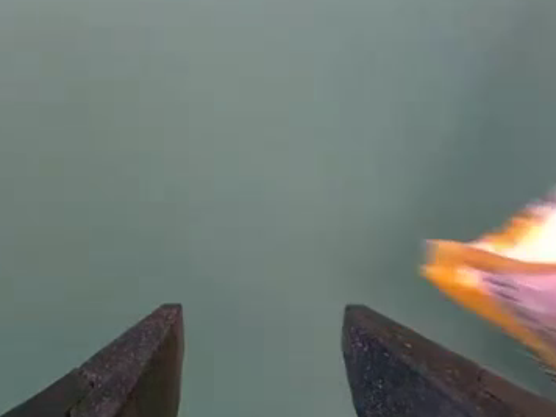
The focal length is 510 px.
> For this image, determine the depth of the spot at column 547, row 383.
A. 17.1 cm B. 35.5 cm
A. 17.1 cm
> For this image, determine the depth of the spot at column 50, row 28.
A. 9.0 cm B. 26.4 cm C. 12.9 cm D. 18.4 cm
C. 12.9 cm
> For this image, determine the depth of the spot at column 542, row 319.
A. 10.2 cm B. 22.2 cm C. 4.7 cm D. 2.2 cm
A. 10.2 cm
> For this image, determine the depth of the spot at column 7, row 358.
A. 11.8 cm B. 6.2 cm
A. 11.8 cm
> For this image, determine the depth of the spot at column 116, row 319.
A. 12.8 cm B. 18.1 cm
A. 12.8 cm
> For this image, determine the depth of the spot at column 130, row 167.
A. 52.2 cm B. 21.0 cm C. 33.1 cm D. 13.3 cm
D. 13.3 cm
